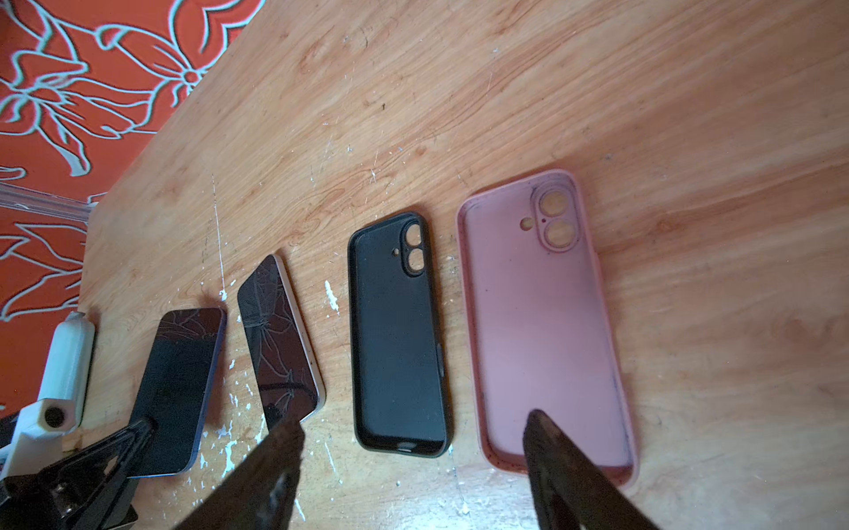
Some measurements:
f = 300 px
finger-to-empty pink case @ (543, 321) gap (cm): 10.2
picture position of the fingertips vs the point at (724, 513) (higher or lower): higher
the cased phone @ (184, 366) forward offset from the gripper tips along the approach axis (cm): 17.6
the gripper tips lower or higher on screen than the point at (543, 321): lower
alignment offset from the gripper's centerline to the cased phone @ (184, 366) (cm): 25.5 left, 15.6 down
